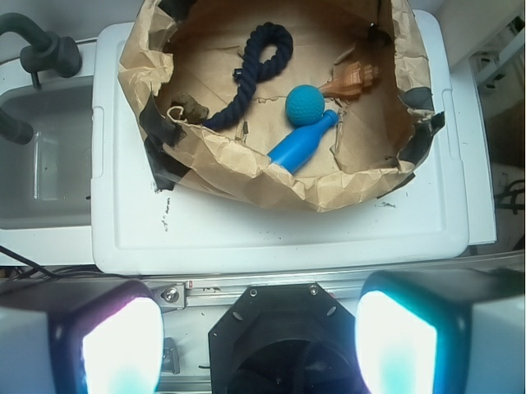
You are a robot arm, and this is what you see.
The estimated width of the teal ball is 0.040 m.
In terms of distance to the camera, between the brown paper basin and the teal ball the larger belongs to the teal ball.
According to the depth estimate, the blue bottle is 0.278 m from the camera.
